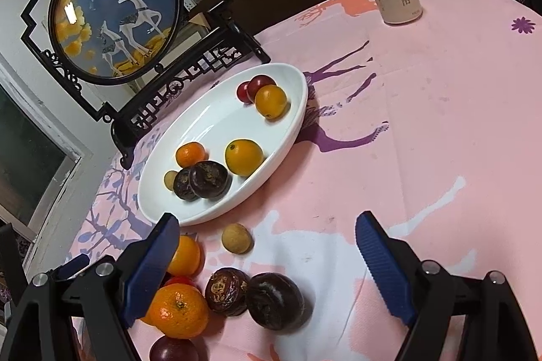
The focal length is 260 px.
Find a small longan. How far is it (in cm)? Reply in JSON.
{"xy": [236, 239], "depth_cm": 20.0}
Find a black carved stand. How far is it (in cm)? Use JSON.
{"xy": [117, 11], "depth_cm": 39.8}
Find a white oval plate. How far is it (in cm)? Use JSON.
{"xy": [236, 117], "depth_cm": 35.7}
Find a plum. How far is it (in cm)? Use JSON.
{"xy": [173, 357], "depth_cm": 13.4}
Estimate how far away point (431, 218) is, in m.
0.137
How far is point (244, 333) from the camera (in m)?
0.153
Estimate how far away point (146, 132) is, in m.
0.563
